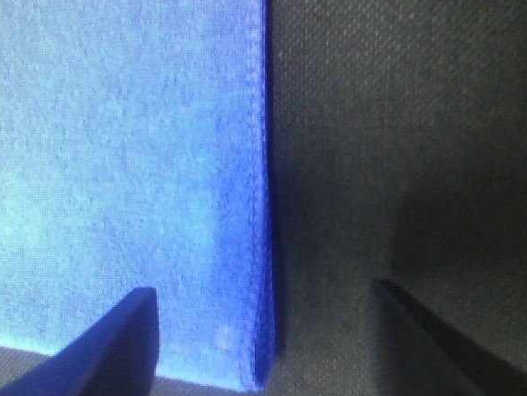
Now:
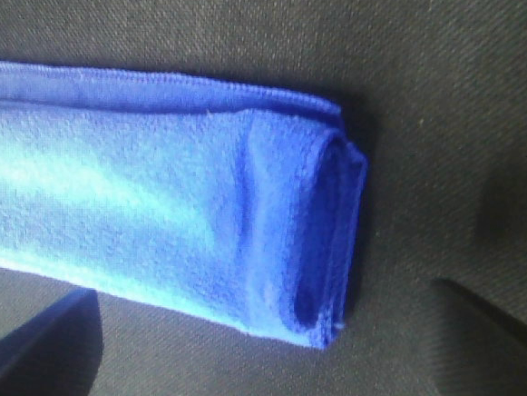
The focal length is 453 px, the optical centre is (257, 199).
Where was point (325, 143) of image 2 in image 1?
moved
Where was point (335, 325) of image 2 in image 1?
moved
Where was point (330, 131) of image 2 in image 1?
moved
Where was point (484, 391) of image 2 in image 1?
on the gripper
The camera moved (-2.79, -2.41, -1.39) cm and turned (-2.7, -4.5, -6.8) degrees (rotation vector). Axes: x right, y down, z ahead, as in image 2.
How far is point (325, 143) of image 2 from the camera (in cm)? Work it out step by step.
In image 1: it moved, so can't triangulate
Depth by eye ≈ 13.4 cm
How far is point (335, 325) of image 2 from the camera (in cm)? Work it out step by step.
In image 1: it moved, so can't triangulate
Depth by eye ≈ 15.7 cm
